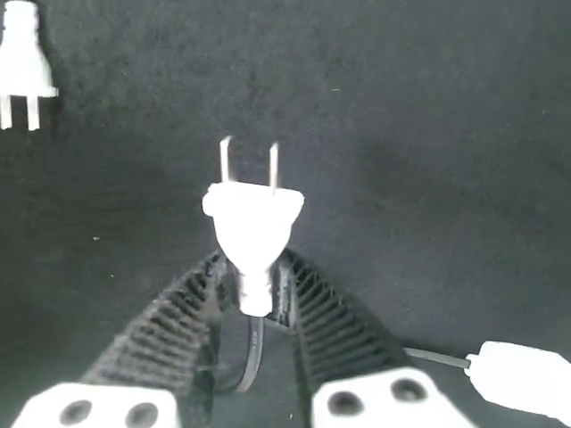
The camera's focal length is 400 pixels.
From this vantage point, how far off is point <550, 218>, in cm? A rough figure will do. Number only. 21
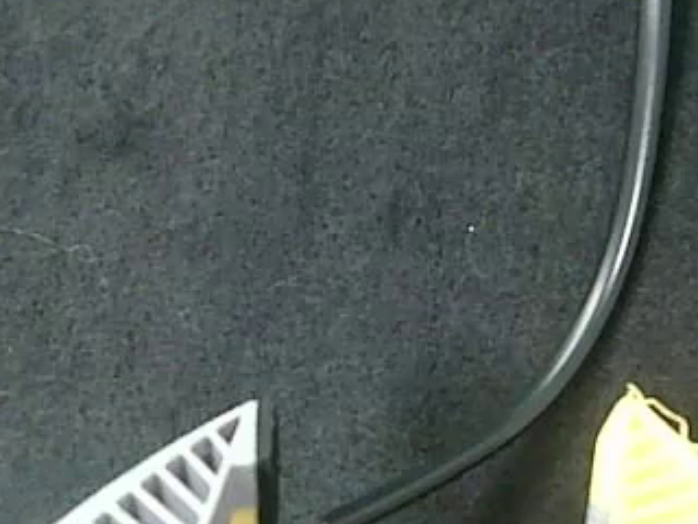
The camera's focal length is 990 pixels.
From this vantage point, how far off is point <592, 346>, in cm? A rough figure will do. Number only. 15
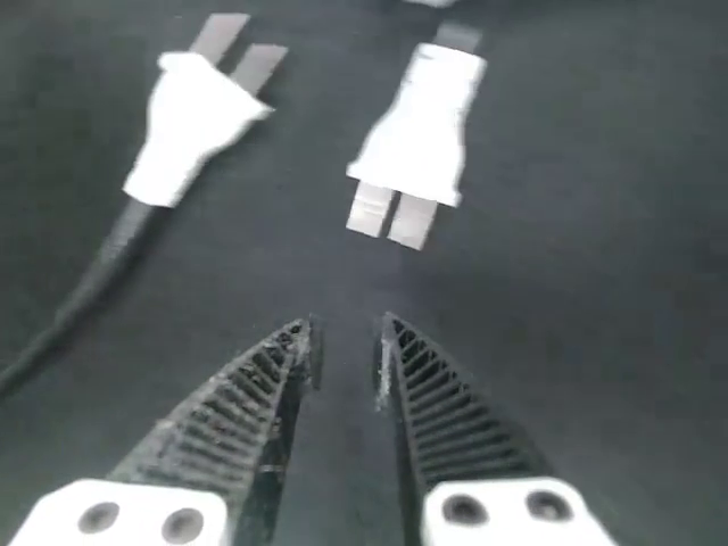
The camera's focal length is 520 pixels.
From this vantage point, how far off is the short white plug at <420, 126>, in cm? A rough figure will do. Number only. 14
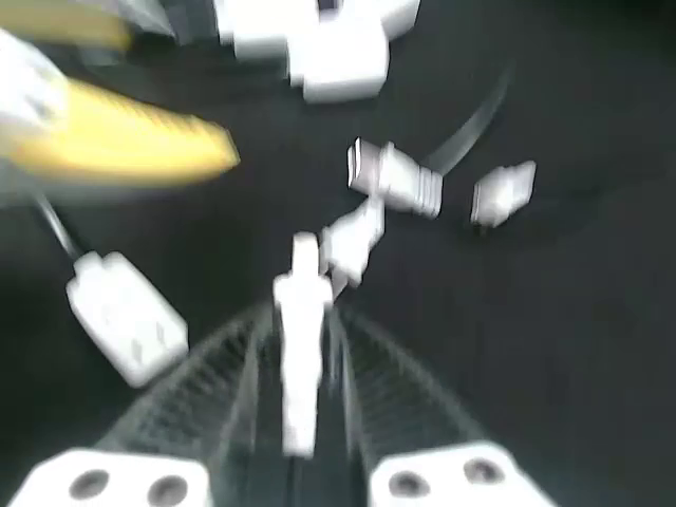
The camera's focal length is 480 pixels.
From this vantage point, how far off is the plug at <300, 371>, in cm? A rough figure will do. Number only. 12
